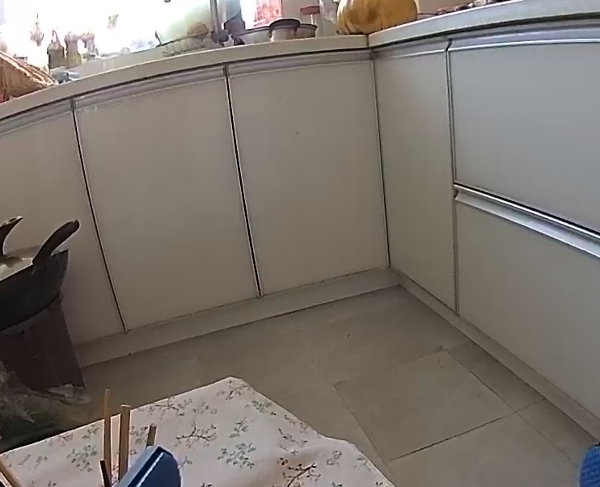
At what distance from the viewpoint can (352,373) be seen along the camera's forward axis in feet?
3.779

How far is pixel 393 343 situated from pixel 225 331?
1.637 feet

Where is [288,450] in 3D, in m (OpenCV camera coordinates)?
(-0.018, 0.234, 0.536)

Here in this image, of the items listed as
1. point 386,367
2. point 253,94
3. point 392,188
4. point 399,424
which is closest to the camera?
point 399,424

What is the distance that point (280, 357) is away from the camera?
4.165ft

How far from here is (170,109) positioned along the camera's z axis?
4.030ft

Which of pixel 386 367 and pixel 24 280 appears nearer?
pixel 24 280

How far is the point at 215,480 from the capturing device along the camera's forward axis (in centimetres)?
50.1

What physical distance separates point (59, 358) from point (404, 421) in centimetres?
82.6

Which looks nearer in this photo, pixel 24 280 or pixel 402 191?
pixel 24 280

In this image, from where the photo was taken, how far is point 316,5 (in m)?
1.742

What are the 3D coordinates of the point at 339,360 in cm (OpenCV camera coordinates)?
(9.5, 29.1, 121.5)

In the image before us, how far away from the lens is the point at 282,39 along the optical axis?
1.382m

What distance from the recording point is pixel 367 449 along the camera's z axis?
88.7cm

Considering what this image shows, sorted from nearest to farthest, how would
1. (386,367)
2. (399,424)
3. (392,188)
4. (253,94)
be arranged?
(399,424), (386,367), (253,94), (392,188)

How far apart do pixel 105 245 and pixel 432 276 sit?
870 mm

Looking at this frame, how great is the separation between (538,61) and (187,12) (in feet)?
3.941

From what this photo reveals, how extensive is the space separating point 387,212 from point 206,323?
2.033ft

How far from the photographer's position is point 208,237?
135.0cm

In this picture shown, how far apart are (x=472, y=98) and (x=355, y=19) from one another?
0.508m

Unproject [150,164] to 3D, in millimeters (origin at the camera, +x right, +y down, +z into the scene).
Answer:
(-393, -211, 1251)

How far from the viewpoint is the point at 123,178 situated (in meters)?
1.241

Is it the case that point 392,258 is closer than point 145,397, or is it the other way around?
point 145,397
